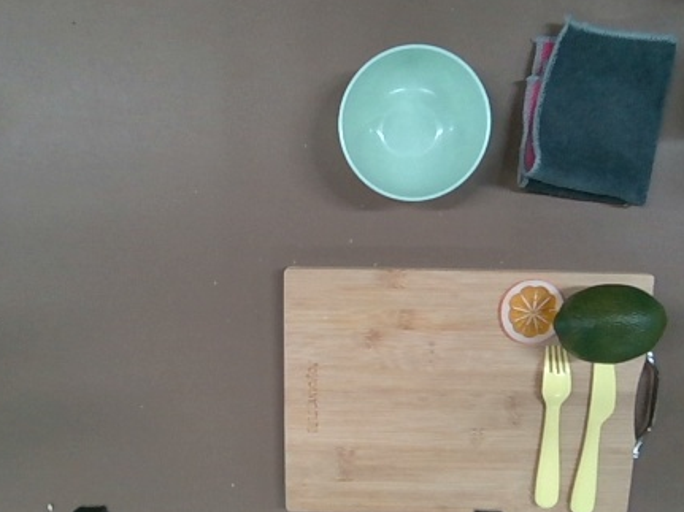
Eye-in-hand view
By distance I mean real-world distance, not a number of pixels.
<question>how far between the spot at pixel (308,438) and the spot at pixel (243,450)</question>
<answer>approx. 69 mm</answer>
<question>For the log: distance between the spot at pixel (237,219) and the spot at pixel (630,403)?</question>
<answer>approx. 400 mm</answer>
<question>How far off is the spot at pixel (195,360) from whoever took this picture?</question>
<answer>approx. 576 mm</answer>
